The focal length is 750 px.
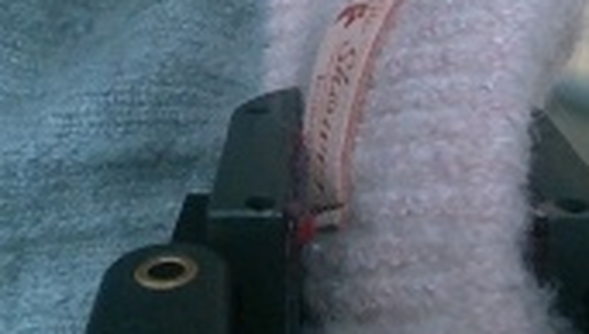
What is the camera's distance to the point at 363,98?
0.309 ft

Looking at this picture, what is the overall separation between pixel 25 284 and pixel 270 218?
58mm

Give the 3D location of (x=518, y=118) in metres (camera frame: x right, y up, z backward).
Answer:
(0.026, 0.006, -0.086)

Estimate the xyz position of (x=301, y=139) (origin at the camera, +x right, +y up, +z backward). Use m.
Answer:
(0.001, 0.004, -0.098)

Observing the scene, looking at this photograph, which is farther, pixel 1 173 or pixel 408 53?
pixel 1 173

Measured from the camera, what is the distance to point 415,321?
8.1cm

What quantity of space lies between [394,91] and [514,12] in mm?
18

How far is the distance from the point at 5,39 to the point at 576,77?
0.591ft

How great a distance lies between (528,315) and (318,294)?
0.025 meters

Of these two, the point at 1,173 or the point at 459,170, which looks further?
the point at 1,173

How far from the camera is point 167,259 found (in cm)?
7.5

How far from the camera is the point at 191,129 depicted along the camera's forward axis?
126 millimetres

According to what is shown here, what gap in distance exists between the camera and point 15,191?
119 millimetres

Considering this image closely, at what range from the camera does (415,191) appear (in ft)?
0.280

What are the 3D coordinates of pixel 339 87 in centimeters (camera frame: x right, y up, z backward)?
(0.6, 1.0, -9.7)

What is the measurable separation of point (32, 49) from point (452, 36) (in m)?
0.077

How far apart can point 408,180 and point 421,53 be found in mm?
18

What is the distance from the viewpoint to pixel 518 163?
8.4 cm

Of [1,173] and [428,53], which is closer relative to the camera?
[428,53]

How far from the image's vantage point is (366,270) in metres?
0.086

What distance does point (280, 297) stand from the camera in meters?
0.079
